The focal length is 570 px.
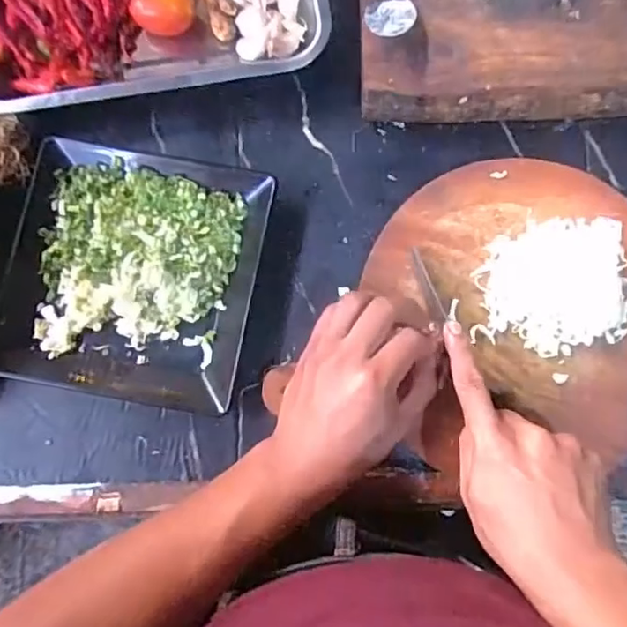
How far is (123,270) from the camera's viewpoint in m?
0.457

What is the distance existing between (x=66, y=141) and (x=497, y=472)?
1.372 ft

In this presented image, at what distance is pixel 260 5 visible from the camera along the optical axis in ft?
1.609

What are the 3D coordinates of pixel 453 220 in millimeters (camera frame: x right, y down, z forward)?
(116, -77, 460)

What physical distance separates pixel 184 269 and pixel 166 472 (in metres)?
0.162

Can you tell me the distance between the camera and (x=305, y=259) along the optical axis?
47.5 cm

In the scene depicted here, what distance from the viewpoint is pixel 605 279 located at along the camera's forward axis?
0.432m

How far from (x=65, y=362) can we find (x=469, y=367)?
32.0 centimetres

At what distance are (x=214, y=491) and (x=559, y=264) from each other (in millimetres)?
309

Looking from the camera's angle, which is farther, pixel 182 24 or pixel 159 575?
pixel 182 24

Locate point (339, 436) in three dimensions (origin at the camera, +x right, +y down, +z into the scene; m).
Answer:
(0.018, 0.081, 0.380)

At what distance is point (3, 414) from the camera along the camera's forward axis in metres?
0.481

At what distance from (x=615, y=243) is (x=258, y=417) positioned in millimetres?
331

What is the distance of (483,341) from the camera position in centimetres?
44.6

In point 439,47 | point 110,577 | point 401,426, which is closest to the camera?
point 110,577

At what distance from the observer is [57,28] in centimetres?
49.6

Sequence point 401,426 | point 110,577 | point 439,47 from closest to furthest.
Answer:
point 110,577 → point 401,426 → point 439,47

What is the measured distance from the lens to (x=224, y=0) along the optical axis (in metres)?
0.494

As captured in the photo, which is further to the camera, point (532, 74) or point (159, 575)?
point (532, 74)

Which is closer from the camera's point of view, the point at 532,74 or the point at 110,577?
the point at 110,577

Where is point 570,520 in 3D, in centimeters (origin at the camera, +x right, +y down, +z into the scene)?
(15.6, 12.5, 34.1)

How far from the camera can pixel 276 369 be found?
0.464m

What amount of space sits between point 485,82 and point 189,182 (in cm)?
25.7
